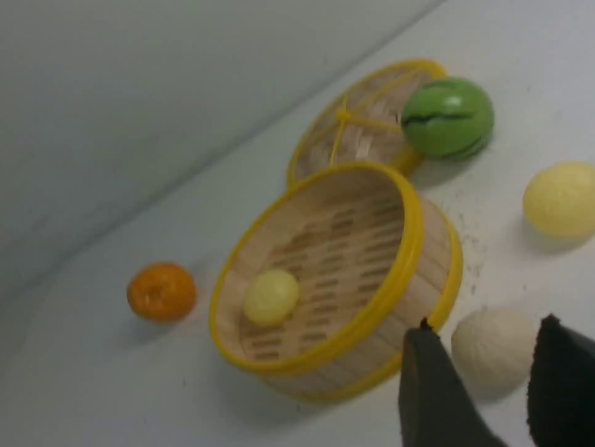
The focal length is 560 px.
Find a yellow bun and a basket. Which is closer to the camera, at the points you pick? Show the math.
Yellow bun: at (569, 193), depth ≈ 35.7 cm
Basket: at (363, 239), depth ≈ 48.7 cm
Compare the depths: 35.7 < 48.7
Closer to the camera: yellow bun
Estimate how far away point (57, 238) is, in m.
1.053
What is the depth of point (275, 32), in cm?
75.6
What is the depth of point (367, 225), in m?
0.493
